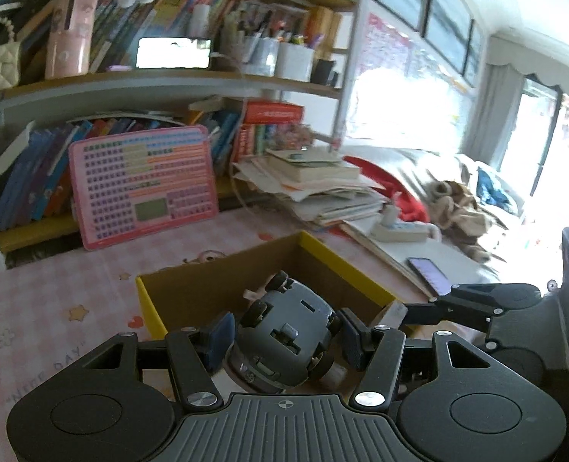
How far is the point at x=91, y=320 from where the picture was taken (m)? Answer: Maybe 0.332 m.
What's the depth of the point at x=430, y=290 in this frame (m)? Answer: Depth: 0.503 m.
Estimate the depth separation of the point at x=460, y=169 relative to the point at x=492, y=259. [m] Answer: The gap is 0.766 m.
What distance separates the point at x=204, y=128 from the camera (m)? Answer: 0.615 m from the camera.
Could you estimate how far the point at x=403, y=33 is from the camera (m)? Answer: 1.255 m, roughly.
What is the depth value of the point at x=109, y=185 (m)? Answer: About 0.483 m from the camera.
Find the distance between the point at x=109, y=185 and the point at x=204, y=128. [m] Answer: Estimated: 0.253 m.
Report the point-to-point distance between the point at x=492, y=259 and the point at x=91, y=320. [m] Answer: I get 1.925 m.
